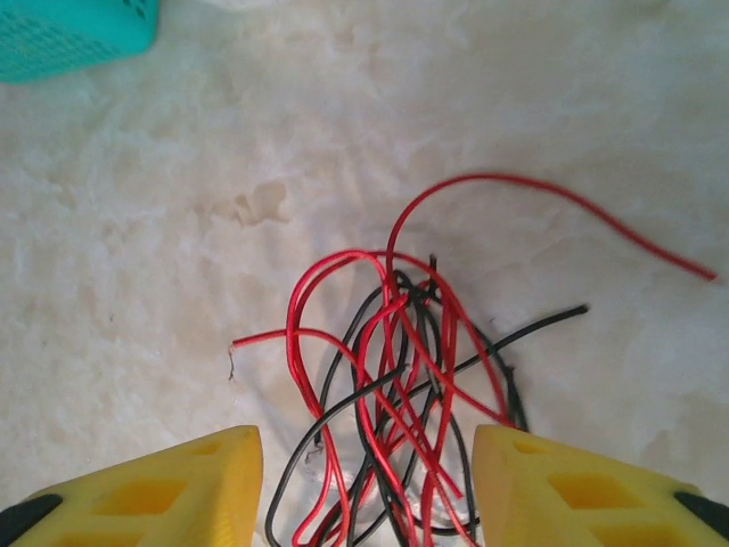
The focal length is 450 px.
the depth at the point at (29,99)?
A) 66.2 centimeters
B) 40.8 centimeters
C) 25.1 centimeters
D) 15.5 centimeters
B)
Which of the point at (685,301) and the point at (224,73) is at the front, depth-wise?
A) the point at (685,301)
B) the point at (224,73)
A)
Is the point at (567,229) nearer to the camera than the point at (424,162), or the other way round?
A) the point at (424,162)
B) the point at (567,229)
B)
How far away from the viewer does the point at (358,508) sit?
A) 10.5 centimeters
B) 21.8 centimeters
B)
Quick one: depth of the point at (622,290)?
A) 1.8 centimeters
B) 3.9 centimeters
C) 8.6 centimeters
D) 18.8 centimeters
D)
